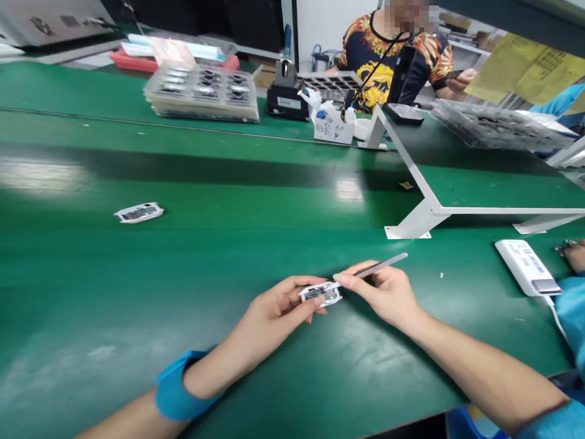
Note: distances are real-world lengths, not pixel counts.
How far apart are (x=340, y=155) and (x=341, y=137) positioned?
6.9cm

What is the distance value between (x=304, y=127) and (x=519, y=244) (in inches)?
28.91

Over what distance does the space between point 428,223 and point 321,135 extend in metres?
0.48

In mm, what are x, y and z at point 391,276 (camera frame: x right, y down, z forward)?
(120, 97, 219)

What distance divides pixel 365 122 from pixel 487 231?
1.790 ft

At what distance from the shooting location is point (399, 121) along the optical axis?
0.39 metres

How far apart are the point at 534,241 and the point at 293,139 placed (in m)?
0.75

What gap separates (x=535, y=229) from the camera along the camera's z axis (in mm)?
307

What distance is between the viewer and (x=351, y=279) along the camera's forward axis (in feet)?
0.76

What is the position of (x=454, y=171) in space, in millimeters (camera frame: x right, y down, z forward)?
(280, -117, 274)

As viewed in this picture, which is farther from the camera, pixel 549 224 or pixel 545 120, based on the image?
pixel 545 120

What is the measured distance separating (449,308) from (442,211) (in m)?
0.21

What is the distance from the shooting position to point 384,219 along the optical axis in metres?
0.38

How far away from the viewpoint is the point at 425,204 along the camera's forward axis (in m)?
0.25

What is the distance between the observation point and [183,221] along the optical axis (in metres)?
0.41

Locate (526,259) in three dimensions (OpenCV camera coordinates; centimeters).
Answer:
(44.9, 10.8, 25.1)

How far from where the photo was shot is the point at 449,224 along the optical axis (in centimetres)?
35.2

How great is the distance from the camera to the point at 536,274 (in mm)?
232

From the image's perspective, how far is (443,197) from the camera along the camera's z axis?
227 millimetres
